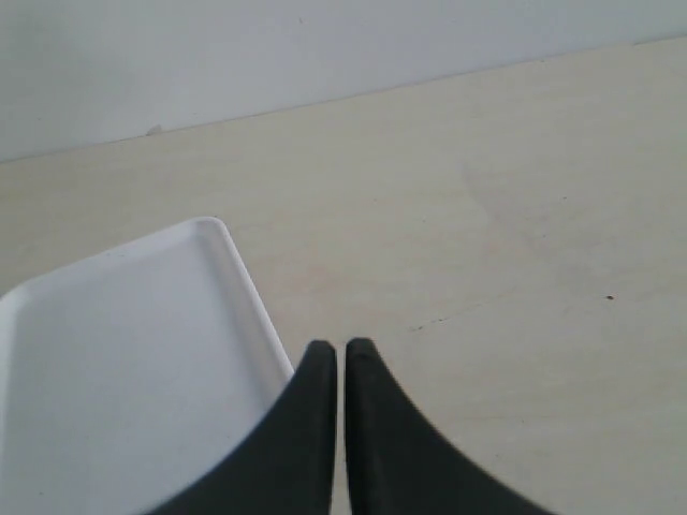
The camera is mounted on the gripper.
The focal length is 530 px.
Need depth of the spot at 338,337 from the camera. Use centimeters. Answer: Around 34.8 centimeters
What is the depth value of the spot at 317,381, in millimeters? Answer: Around 95 millimeters
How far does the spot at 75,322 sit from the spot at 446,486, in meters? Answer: Around 0.410 meters
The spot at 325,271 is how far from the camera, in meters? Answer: Around 0.405 meters
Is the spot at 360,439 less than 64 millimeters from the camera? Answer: No
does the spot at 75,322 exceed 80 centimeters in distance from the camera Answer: No
